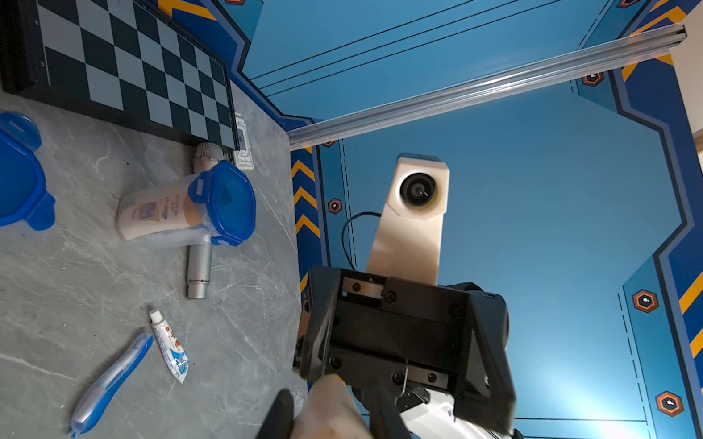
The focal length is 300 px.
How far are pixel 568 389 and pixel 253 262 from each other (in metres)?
0.755

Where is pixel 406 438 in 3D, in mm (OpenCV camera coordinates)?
(13, 50, 72)

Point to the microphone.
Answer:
(200, 249)

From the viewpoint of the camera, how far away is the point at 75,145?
12.26 inches

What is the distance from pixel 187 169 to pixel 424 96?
0.635 m

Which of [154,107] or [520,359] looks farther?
[520,359]

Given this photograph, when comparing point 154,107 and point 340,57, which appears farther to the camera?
point 340,57

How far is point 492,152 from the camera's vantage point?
810 mm

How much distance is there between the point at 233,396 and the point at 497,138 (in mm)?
817

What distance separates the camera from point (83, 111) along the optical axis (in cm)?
31.4

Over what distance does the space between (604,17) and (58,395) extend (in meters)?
1.052

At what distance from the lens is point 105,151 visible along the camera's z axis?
34.2 centimetres

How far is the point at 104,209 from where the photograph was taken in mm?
331

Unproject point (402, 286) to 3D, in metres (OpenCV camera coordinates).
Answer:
(0.032, 0.040, 0.192)

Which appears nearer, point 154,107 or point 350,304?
point 350,304

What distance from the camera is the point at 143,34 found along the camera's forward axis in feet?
1.240

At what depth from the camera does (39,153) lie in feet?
0.910

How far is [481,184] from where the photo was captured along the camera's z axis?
0.805 metres
